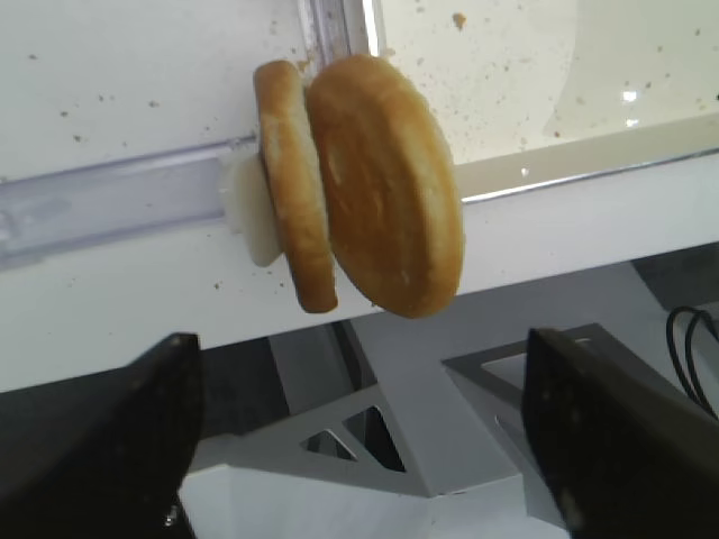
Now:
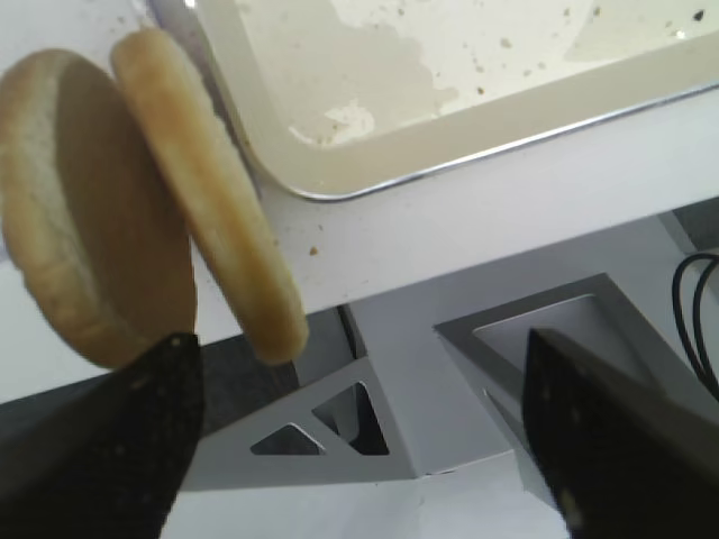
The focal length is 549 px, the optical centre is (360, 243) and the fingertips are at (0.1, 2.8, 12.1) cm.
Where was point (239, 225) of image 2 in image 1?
[450, 187]
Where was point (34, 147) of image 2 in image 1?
[298, 122]
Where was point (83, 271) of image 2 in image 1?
[324, 215]
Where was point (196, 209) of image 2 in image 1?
[419, 173]
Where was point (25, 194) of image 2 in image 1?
[296, 153]
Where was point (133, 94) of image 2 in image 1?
[375, 93]
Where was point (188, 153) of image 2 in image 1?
[421, 134]
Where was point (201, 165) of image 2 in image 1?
[430, 143]
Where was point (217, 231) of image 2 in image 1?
[433, 190]
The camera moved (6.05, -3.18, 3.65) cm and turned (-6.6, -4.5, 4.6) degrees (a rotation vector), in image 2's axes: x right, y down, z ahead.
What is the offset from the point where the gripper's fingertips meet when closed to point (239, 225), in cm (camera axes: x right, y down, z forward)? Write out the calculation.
Same point in image 1: (450, 187)
Lens distortion: small
With the camera's turn undone = (450, 187) rotated by (6.6, 4.5, -4.6) degrees = (490, 112)
Disparity in x = 490 - 239 = 251 px
Pixels from centre = 490 - 360 = 130 px
Depth = (focal length × move right - pixels from centre × move ahead) / disparity = (549 × 6.05 - 130 × 3.65) / 251 = (3321.45 - 474.5) / 251 = 2846.95 / 251 = 11.3 cm
Right of the camera = (x - centre x) × depth / focal length = (239 - 360) × 11.3 / 549 = -2.5 cm
Down from the camera = (y - centre y) × depth / focal length = (225 - 243) × 11.3 / 549 = -0.4 cm
From the fingertips = (right, down, depth) - fingertips = (-2.5, -0.4, 11.3) - (0.1, 2.8, 12.1) = (-2.6, -3.2, -0.8) cm
Is that point where the fingertips would close? no
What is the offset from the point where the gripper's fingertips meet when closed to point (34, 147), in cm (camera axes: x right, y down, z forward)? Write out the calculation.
Same point in image 1: (298, 122)
Lens distortion: small
With the camera's turn undone = (298, 122) rotated by (6.6, 4.5, -4.6) degrees = (328, 59)
Disparity in x = 328 - 34 = 294 px
Pixels from centre = 328 - 360 = -32 px
Depth = (focal length × move right - pixels from centre × move ahead) / disparity = (549 × 6.05 - (-32) × 3.65) / 294 = (3321.45 - (-116.8)) / 294 = 3438.25 / 294 = 11.7 cm
Right of the camera = (x - centre x) × depth / focal length = (34 - 360) × 11.7 / 549 = -6.9 cm
Down from the camera = (y - centre y) × depth / focal length = (147 - 243) × 11.7 / 549 = -2.0 cm
From the fingertips = (right, down, depth) - fingertips = (-6.9, -2.0, 11.7) - (0.1, 2.8, 12.1) = (-7.0, -4.8, -0.4) cm
Is that point where the fingertips would close? no
